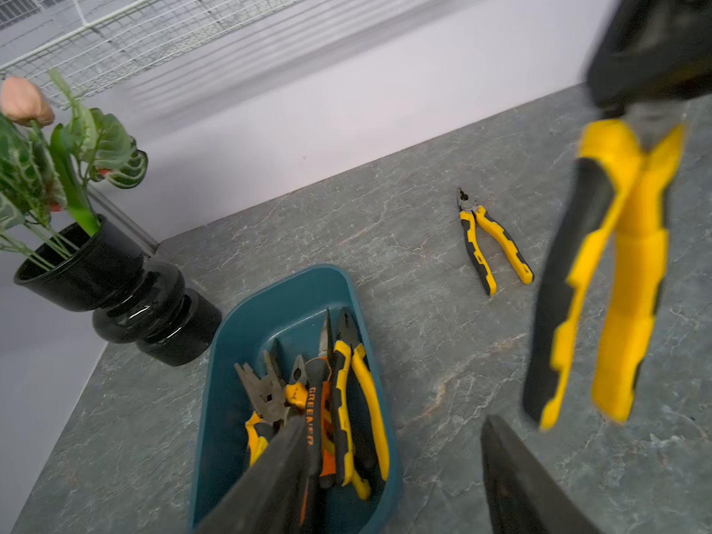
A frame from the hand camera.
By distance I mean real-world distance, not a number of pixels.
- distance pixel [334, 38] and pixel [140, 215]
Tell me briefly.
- approx 0.517 m
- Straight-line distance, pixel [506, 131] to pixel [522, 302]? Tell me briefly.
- approx 0.322 m
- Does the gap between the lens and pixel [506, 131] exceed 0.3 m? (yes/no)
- yes
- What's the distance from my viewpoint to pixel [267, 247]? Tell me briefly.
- Pixel [267, 247] sits about 0.537 m away.
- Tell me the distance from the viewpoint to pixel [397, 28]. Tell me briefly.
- I'd estimate 0.469 m.
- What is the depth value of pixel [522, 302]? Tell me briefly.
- That's 0.302 m.
